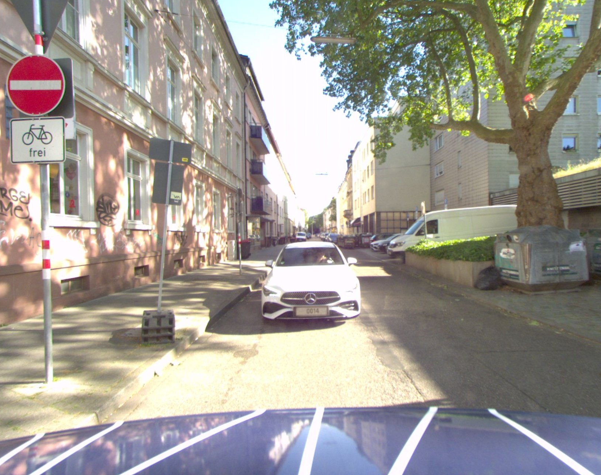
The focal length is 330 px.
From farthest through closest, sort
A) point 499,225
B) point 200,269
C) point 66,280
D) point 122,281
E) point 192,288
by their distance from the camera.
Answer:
point 499,225 > point 200,269 > point 192,288 > point 122,281 > point 66,280

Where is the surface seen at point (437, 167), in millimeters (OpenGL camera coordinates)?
(14262, 7155, -33794)

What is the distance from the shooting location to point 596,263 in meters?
8.32

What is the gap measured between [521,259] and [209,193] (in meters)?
12.5

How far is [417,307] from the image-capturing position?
7.62 metres

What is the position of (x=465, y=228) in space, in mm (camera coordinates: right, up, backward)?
(8283, 429, -16170)

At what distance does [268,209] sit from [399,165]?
1622 cm

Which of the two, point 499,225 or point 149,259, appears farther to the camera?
point 499,225

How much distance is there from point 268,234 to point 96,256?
89.8 ft

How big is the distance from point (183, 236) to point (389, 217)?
27387mm

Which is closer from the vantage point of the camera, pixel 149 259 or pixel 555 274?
pixel 555 274

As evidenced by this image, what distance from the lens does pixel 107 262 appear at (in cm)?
796

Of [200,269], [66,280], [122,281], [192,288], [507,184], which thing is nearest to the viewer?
[66,280]

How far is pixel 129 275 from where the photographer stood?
28.7 feet

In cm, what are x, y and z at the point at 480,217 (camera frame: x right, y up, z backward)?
(905, 97, -1618)

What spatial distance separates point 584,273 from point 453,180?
24066 mm

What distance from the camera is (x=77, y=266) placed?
6963 mm

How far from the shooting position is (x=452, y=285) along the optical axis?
10248 mm

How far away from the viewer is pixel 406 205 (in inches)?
1397

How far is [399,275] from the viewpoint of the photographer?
13.4 meters

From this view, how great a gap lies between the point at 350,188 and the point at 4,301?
5638 cm

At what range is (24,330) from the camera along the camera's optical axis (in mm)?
5603

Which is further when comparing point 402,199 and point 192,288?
point 402,199
